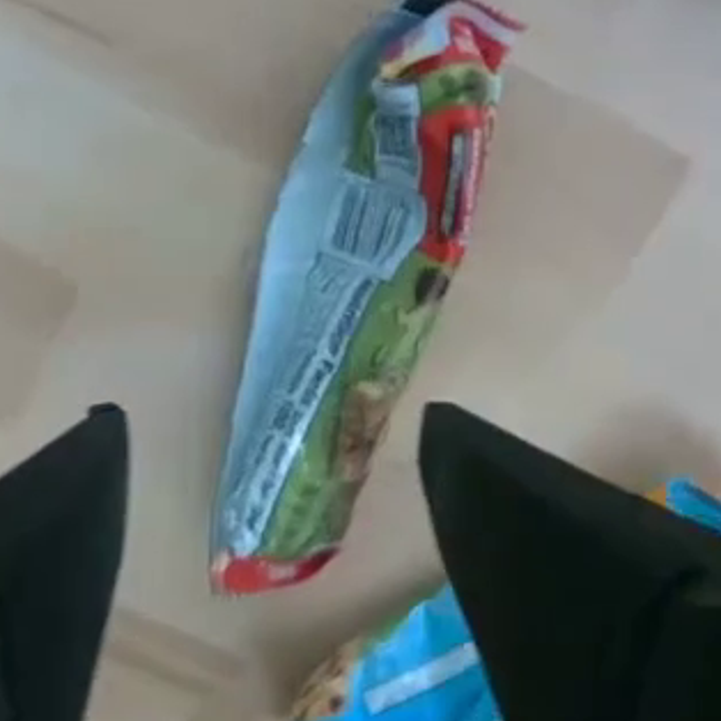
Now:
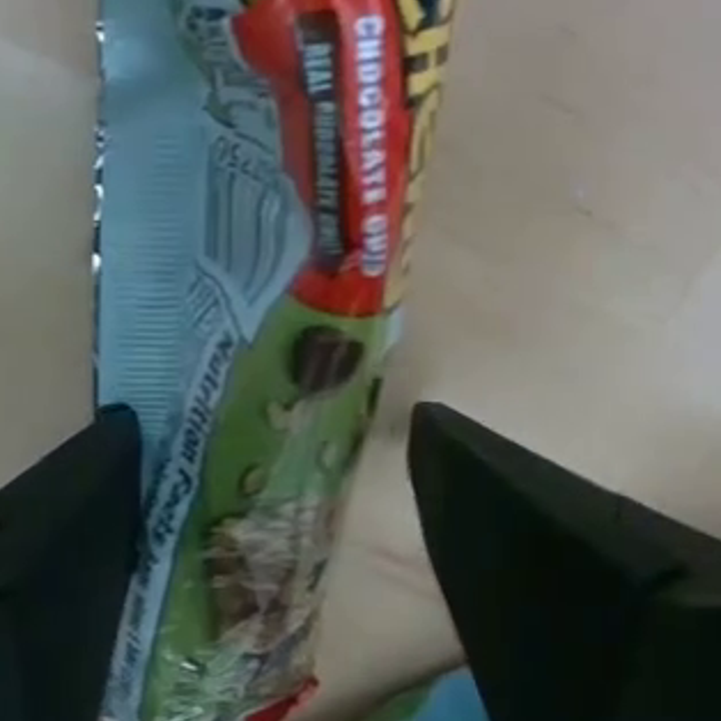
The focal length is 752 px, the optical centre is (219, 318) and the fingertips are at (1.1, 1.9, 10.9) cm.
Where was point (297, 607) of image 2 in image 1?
[374, 454]
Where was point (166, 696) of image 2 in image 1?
[292, 506]
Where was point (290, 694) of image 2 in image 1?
[329, 550]
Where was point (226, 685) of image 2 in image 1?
[324, 508]
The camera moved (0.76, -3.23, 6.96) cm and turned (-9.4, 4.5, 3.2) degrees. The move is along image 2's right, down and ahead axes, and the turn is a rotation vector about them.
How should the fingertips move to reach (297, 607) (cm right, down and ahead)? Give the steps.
In image 1: (374, 454)
Lens distortion: small
Corrected for the turn = (374, 454) rotated by (9.4, -4.5, -3.2) degrees = (315, 321)
Parallax in y = 321 - 607 = -286 px
Pixels from centre = 321 - 318 = 3 px
Depth = (focal length * move down - pixels from centre * move ahead) / parallax = (752 * (-3.23) - 3 * 6.96) / (-286) = (-2428.96 - 20.88) / (-286) = -2449.84 / (-286) = 8.6 cm
Right of the camera = (x - centre x) * depth / focal length = (297 - 219) * 8.6 / 752 = 0.9 cm
Down from the camera = (y - centre y) * depth / focal length = (607 - 318) * 8.6 / 752 = 3.3 cm
From the fingertips = (right, down, depth) - fingertips = (0.9, 3.3, 8.6) - (1.1, 1.9, 10.9) = (-0.2, 1.4, -2.3) cm
Would the fingertips close on that exact spot? maybe
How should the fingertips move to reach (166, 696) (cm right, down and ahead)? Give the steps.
In image 1: (292, 506)
Lens distortion: small
Corrected for the turn = (292, 506) rotated by (9.4, -4.5, -3.2) degrees = (238, 376)
Parallax in y = 376 - 696 = -320 px
Pixels from centre = 376 - 318 = 58 px
Depth = (focal length * move down - pixels from centre * move ahead) / parallax = (752 * (-3.23) - 58 * 6.96) / (-320) = (-2428.96 - 403.68) / (-320) = -2832.64 / (-320) = 8.9 cm
Right of the camera = (x - centre x) * depth / focal length = (166 - 219) * 8.9 / 752 = -0.6 cm
Down from the camera = (y - centre y) * depth / focal length = (696 - 318) * 8.9 / 752 = 4.5 cm
From the fingertips = (right, down, depth) - fingertips = (-0.6, 4.5, 8.9) - (1.1, 1.9, 10.9) = (-1.7, 2.6, -2.0) cm
Would the fingertips close on that exact spot? maybe
